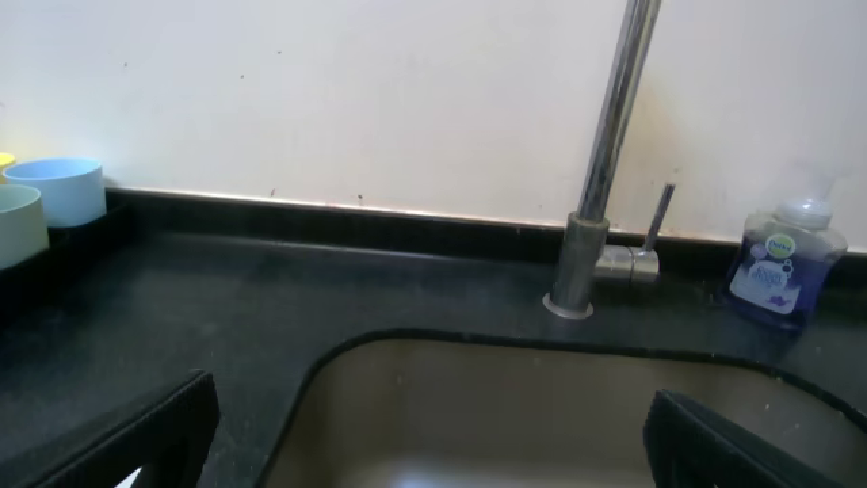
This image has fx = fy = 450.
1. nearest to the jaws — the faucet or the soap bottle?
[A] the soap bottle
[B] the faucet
[B]
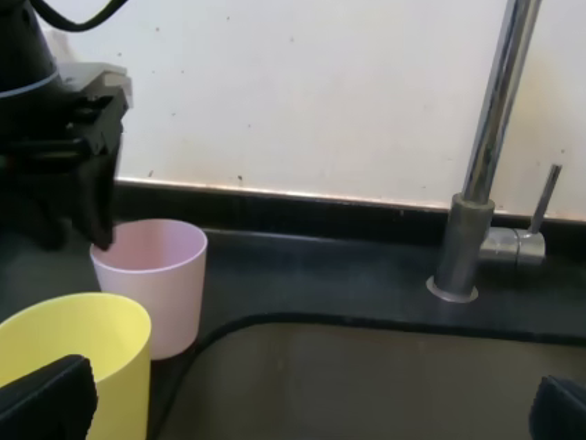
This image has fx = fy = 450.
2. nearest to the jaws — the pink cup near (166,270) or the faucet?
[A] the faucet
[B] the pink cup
[B]
